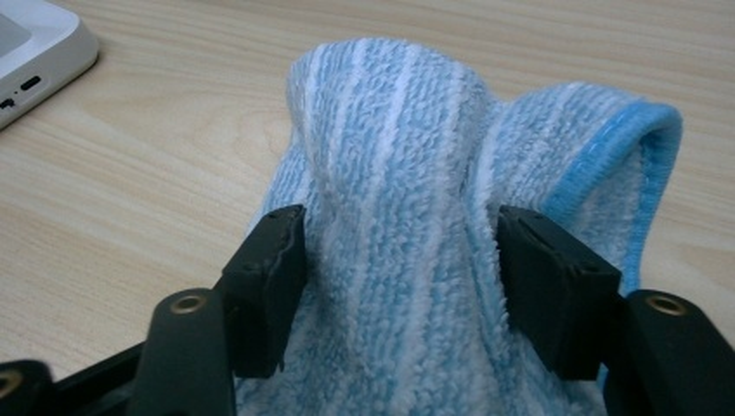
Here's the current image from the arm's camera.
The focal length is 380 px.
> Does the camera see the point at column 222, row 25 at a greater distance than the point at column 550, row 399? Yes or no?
Yes
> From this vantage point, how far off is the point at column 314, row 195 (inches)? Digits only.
3.8
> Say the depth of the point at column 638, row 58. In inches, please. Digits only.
6.7
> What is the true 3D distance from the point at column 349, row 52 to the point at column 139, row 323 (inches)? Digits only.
4.1
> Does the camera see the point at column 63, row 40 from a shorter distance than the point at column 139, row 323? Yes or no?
No
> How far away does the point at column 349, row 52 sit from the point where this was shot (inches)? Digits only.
4.1
